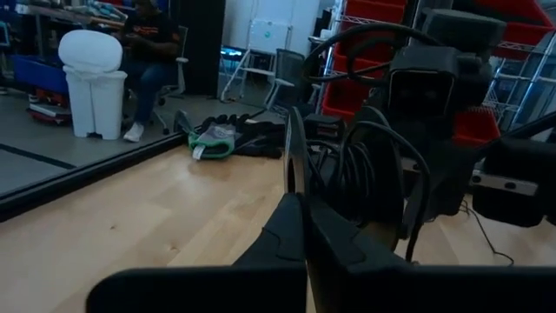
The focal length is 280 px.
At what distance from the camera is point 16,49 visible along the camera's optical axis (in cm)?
284.7

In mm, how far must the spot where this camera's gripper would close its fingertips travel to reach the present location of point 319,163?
32

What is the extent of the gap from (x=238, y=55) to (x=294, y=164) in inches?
192.28

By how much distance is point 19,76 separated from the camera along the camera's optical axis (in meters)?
2.645

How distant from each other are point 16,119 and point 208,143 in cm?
309.8

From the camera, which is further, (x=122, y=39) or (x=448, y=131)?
(x=122, y=39)

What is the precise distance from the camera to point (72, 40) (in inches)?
84.70

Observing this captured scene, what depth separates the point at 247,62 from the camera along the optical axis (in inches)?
184.10

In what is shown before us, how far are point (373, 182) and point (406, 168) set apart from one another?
11.4cm

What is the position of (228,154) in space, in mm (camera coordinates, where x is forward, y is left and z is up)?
(506, 91, 8)

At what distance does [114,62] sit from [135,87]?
44.1 centimetres

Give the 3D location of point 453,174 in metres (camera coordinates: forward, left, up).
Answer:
(0.196, -0.122, -0.011)

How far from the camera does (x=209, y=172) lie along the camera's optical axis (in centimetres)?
46.0

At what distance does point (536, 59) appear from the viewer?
66.32 inches

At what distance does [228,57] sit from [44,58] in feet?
8.420

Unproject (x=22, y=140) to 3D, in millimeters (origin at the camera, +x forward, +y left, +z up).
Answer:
(2183, 2021, 143)

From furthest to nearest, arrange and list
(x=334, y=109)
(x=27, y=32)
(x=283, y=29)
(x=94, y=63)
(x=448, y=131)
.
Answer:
(x=283, y=29)
(x=27, y=32)
(x=94, y=63)
(x=334, y=109)
(x=448, y=131)

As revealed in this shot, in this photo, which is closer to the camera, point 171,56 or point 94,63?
point 94,63

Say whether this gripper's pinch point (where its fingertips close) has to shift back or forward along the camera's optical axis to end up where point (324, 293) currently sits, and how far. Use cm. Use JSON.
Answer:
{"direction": "back", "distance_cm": 3.2}

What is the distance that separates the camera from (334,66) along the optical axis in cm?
174.3

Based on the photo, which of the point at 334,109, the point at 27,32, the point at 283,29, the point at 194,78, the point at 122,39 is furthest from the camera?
the point at 283,29

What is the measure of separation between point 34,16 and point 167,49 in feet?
4.575

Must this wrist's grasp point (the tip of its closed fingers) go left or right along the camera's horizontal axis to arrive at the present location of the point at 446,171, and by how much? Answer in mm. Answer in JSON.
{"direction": "right", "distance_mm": 104}

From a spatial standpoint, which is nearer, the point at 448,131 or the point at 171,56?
the point at 448,131

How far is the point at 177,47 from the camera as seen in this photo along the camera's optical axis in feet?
9.234

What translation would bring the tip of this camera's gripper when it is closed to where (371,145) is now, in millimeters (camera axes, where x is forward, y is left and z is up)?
(23, -33, 25)

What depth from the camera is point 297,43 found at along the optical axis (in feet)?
14.240
